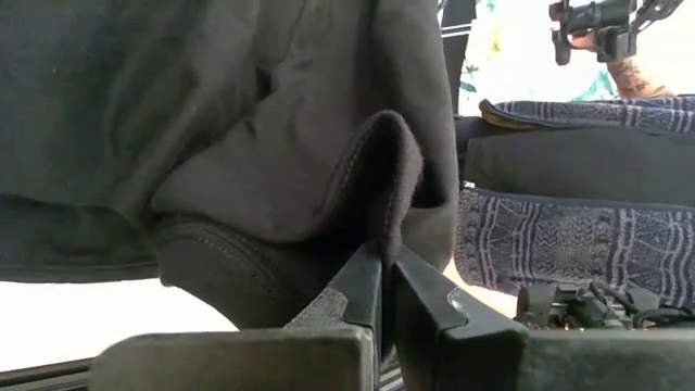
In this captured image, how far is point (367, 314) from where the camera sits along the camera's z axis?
6.3cm

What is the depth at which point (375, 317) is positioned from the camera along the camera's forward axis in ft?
0.214

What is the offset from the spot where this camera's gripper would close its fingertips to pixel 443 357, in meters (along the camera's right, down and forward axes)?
(0.005, 0.006, -0.054)

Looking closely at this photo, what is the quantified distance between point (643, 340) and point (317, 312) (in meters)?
0.047

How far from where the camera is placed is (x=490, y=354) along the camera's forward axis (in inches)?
1.61

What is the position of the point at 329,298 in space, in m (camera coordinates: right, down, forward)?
(-0.004, 0.020, 0.070)

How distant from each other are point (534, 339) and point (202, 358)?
1.32 inches

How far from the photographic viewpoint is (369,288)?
7.4 cm

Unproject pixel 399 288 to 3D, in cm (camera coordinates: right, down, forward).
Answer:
(1.1, 2.1, 8.3)

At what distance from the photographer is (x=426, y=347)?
0.065m

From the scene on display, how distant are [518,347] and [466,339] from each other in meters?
0.014

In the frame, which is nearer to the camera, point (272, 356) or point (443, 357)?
point (272, 356)

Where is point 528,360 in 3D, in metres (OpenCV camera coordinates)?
(0.018, 0.016, 0.035)

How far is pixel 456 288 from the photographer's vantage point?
7.4cm

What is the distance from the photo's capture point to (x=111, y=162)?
144 mm

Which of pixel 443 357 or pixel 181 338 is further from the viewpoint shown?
pixel 443 357

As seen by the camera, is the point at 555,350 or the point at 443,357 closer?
the point at 555,350

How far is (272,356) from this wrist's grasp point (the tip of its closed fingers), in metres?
0.076

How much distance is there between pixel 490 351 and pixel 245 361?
2.8 centimetres

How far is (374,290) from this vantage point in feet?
0.239

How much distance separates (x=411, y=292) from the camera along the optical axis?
0.074m
